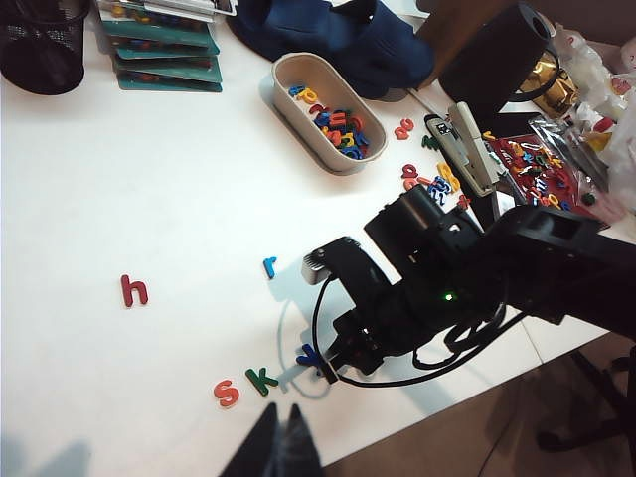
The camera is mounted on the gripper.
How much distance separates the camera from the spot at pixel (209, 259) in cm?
about 49.5 cm
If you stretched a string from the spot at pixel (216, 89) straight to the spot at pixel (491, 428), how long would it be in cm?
about 127.9 cm
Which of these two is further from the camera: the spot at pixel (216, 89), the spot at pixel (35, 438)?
the spot at pixel (216, 89)
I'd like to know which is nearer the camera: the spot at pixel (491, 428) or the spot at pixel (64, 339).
the spot at pixel (64, 339)
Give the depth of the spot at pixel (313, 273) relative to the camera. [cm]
about 43.1 cm
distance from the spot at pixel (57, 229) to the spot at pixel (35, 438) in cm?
about 19.0 cm
